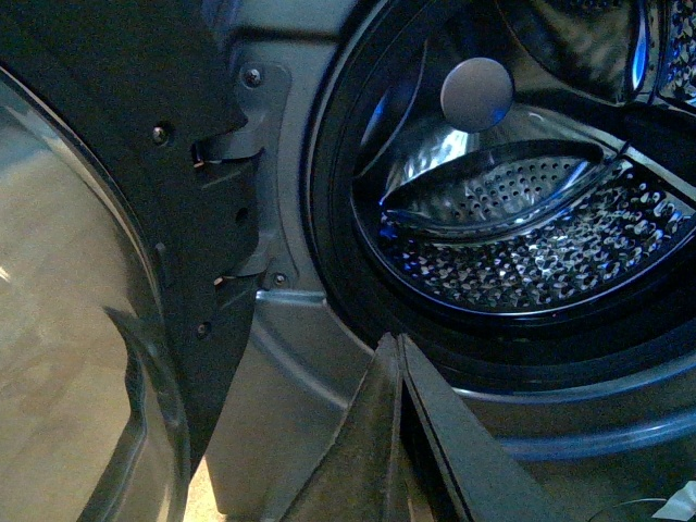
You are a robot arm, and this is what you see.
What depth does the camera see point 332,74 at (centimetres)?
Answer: 25.6 centimetres
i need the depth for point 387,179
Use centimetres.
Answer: 76.0 centimetres
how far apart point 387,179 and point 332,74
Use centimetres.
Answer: 51.2 centimetres
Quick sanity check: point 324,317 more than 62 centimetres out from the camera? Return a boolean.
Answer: false
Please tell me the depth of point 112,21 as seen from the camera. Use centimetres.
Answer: 16.6 centimetres
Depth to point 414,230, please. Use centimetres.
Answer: 79.2 centimetres
